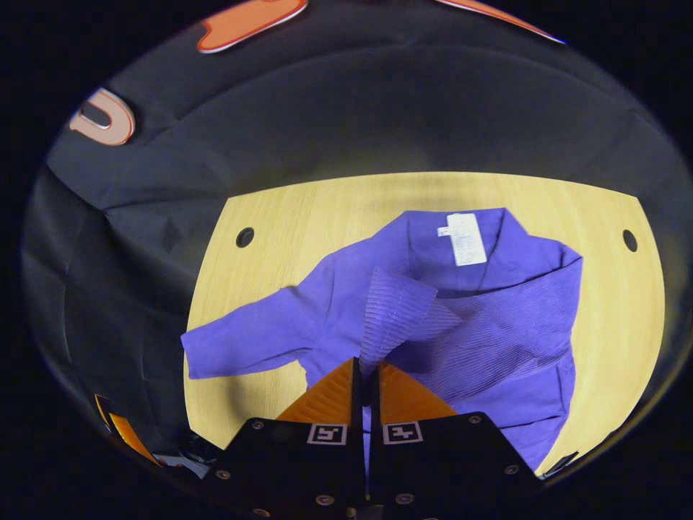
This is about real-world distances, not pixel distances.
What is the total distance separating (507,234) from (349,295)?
0.879 ft

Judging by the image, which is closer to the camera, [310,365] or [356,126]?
[356,126]

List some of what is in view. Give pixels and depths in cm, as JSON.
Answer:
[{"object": "wooden table", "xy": [299, 216], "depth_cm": 45.3}, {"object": "purple long-sleeved garment", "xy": [509, 360], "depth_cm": 21.1}]

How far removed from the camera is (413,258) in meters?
0.328

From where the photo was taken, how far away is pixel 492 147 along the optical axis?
274mm

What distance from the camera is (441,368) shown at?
0.745 ft

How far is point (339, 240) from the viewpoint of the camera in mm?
400

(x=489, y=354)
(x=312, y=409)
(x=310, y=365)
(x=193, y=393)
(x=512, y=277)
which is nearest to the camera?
(x=312, y=409)

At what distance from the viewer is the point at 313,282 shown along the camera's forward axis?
14.83 inches

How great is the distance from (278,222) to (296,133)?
22.3cm

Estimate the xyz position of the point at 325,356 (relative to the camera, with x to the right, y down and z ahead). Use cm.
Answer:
(-3.3, 16.2, 31.6)

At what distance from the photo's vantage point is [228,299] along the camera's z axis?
426mm

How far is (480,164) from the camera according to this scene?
33.2cm

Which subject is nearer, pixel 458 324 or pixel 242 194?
pixel 458 324

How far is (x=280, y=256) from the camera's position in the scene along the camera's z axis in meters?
0.426

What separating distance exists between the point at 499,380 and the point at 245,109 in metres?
0.515

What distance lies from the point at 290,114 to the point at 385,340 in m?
0.321

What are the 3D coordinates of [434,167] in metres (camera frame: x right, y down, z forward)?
(0.160, -0.197, 0.374)
